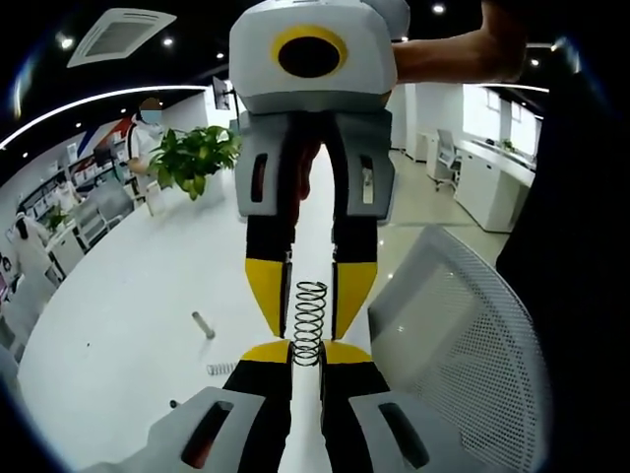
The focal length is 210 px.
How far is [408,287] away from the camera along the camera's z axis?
257 mm

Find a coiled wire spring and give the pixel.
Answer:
(310, 313)

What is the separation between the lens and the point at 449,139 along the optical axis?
2.225 meters

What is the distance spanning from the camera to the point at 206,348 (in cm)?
26.7

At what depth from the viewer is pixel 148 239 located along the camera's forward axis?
57.9 cm

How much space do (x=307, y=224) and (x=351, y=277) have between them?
0.449 meters

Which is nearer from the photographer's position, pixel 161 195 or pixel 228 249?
pixel 228 249

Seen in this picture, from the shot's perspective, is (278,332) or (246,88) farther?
(278,332)

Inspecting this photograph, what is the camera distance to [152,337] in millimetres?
274

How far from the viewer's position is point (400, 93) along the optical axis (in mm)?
3877

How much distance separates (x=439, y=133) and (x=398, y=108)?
2675 mm

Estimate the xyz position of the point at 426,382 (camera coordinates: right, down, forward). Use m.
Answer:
(0.160, 0.187, 0.205)

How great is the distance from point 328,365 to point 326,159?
1205 millimetres

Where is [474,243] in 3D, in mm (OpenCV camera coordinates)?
(1627, -17, 1576)

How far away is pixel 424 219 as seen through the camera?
2.047m

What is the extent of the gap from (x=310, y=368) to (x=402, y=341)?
0.135m

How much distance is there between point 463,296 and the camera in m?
0.179

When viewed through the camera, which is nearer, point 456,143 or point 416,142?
point 456,143
